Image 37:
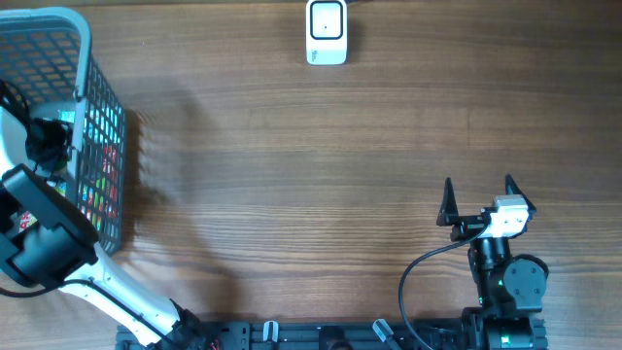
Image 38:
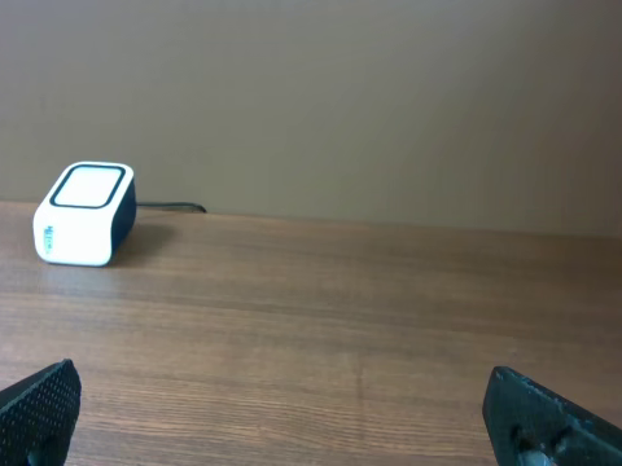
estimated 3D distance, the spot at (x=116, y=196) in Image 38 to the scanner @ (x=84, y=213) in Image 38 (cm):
4.2
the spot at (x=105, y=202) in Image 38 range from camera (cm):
47.1
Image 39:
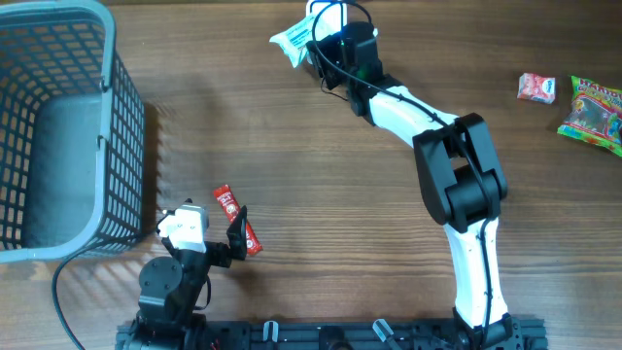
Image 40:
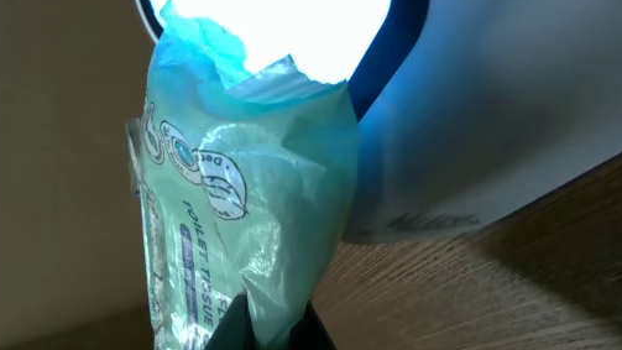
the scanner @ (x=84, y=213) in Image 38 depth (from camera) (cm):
45.5
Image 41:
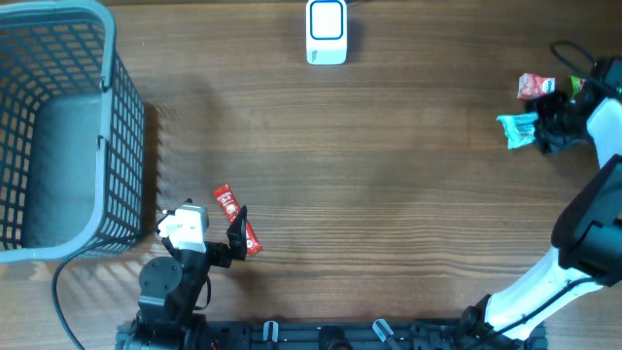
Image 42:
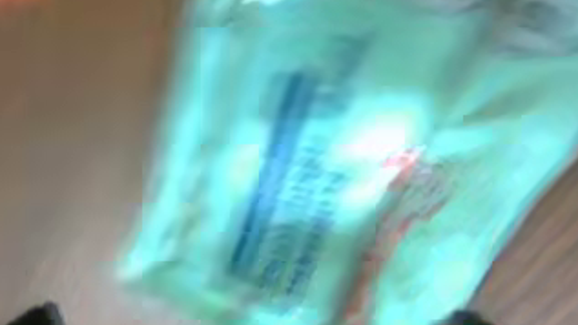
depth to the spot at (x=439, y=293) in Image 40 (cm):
16.8
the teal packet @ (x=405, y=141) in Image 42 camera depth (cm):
11.2
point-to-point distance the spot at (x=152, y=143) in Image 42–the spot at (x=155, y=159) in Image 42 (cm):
0.5
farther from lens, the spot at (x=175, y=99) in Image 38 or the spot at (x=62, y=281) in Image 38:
spot at (x=175, y=99) in Image 38
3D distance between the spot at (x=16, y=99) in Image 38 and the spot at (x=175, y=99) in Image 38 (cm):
22.6
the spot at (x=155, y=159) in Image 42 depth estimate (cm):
15.9
